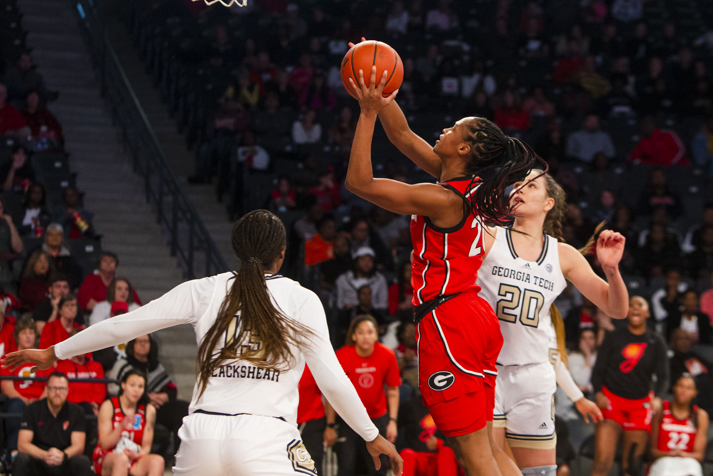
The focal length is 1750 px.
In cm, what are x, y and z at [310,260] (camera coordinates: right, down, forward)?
(-53, 26, 2027)

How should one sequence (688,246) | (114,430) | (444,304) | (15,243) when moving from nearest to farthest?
(444,304)
(114,430)
(15,243)
(688,246)

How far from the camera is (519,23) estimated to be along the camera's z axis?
30.6 meters

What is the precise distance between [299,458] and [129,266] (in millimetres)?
14709

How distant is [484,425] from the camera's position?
7233 millimetres

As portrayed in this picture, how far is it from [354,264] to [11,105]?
18.8 feet

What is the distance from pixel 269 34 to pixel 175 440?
14.9 meters

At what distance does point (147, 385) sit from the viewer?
15147 mm

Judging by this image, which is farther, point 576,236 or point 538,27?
point 538,27

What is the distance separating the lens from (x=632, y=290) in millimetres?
19552

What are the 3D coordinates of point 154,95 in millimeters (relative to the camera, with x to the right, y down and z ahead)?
(-3447, -2430, 29934)

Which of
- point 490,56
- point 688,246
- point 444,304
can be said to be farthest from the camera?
point 490,56

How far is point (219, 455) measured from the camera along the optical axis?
598 cm

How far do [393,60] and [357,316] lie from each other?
8.99 m

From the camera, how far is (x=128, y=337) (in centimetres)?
623

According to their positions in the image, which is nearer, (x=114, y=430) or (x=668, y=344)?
(x=114, y=430)

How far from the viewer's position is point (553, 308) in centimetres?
975

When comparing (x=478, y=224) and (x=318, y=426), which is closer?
(x=478, y=224)

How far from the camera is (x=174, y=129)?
28495 millimetres

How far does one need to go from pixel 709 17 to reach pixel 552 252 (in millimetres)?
25380

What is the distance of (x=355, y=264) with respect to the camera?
19031 mm

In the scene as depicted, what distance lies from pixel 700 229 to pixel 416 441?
7716mm

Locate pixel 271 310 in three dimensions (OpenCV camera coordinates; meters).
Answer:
(-0.30, 0.26, 6.24)
